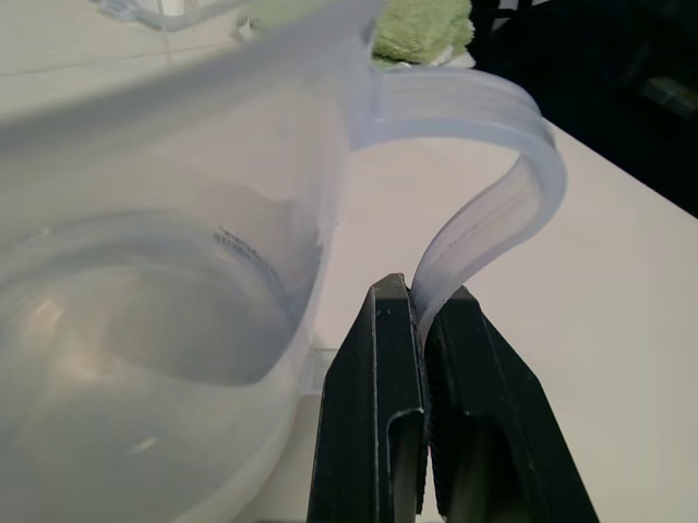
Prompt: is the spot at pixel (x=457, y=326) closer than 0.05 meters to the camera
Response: no

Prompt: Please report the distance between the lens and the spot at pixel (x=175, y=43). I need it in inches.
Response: about 11.1 inches

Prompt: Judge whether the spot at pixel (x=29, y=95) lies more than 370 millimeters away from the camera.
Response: no

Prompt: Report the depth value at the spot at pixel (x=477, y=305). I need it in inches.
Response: about 2.9 inches

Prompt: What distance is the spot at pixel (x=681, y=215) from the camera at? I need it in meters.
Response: about 0.251 meters

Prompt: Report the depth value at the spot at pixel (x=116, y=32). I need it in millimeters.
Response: about 277 millimeters

